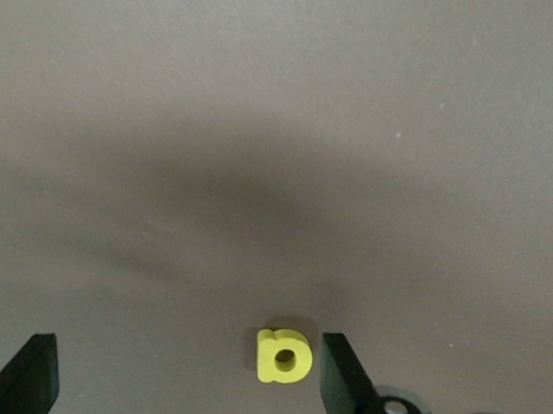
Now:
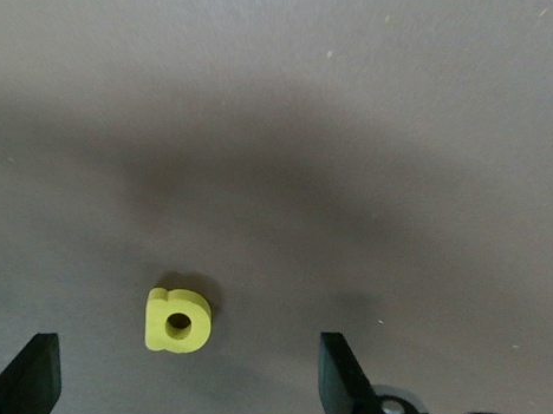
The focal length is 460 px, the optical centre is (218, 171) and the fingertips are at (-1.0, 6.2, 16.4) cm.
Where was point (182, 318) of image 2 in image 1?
[288, 353]
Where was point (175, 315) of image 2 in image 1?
[282, 351]
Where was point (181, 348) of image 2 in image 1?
[287, 379]
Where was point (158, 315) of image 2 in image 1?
[269, 352]
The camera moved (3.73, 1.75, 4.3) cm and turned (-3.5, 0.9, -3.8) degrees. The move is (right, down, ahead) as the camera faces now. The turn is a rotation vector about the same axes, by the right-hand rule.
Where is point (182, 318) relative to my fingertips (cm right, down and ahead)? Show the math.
In image 1: (288, 353)
Lens distortion: small
With the camera's turn undone = (288, 353) rotated by (3.5, -0.9, 3.8) degrees = (268, 325)
Disparity in x = 268 - 182 = 86 px
Pixels from centre = 268 - 218 = 50 px
Depth = (focal length * move right - pixels from centre * move ahead) / disparity = (460 * 3.73 - 50 * 4.3) / 86 = (1715.8 - 215) / 86 = 1500.8 / 86 = 17.5 cm
Right of the camera = (x - centre x) * depth / focal length = (182 - 218) * 17.5 / 460 = -1.4 cm
Down from the camera = (y - centre y) * depth / focal length = (318 - 171) * 17.5 / 460 = 5.6 cm
Offset = (right, down, depth) - fingertips = (-1.4, 5.6, 17.5) - (-1.0, 6.2, 16.4) = (-0.4, -0.6, 1.1) cm
Would the fingertips close on that exact spot? maybe
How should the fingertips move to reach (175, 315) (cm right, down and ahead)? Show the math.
In image 1: (282, 351)
Lens distortion: small
With the camera's turn undone = (282, 351) rotated by (3.5, -0.9, 3.8) degrees = (262, 323)
Disparity in x = 262 - 175 = 87 px
Pixels from centre = 262 - 218 = 44 px
Depth = (focal length * move right - pixels from centre * move ahead) / disparity = (460 * 3.73 - 44 * 4.3) / 87 = (1715.8 - 189.2) / 87 = 1526.6 / 87 = 17.5 cm
Right of the camera = (x - centre x) * depth / focal length = (175 - 218) * 17.5 / 460 = -1.6 cm
Down from the camera = (y - centre y) * depth / focal length = (315 - 171) * 17.5 / 460 = 5.5 cm
Offset = (right, down, depth) - fingertips = (-1.6, 5.5, 17.5) - (-1.0, 6.2, 16.4) = (-0.6, -0.7, 1.1) cm
Would the fingertips close on that exact spot? maybe
